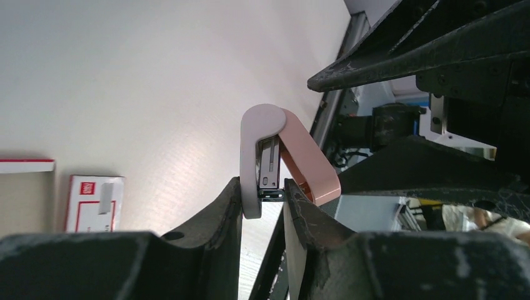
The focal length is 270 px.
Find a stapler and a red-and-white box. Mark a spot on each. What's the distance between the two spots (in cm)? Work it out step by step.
Stapler: pixel (277, 137), depth ~ 15.4 cm
Red-and-white box: pixel (96, 190), depth ~ 21.6 cm
Gap across the image ~ 14.9 cm
Depth gap = 21.6 - 15.4 = 6.2 cm
Straight-line distance = sqrt(gap across the image**2 + depth gap**2) = sqrt(14.9**2 + 6.2**2) = 16.1 cm
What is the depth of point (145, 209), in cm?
25.8
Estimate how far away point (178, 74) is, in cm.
28.1
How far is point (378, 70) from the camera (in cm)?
12.1
